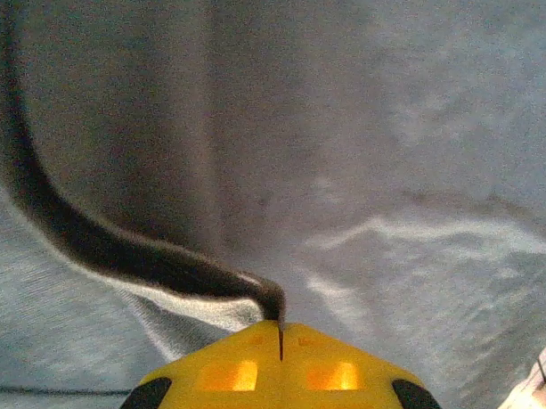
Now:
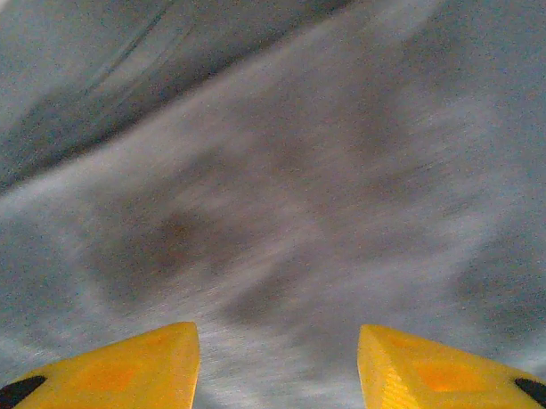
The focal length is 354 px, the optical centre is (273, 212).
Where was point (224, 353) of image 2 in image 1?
out of view
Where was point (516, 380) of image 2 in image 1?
on the gripper
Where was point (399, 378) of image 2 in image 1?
on the gripper
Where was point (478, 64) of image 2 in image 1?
out of view
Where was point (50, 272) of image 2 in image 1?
out of view
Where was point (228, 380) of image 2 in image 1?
out of view
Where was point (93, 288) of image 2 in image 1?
out of view
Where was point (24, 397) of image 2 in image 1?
on the gripper
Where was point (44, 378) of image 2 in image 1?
on the gripper
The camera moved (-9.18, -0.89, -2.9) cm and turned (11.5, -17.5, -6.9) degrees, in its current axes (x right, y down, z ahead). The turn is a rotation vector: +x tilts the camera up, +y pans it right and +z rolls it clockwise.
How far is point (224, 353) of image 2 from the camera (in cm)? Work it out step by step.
Same point in image 1: out of view, so can't triangulate
Estimated depth ≈ 12.7 cm
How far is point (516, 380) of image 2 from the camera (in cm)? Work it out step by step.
Same point in image 1: it moves with the camera, so can't triangulate
Estimated depth ≈ 6.4 cm
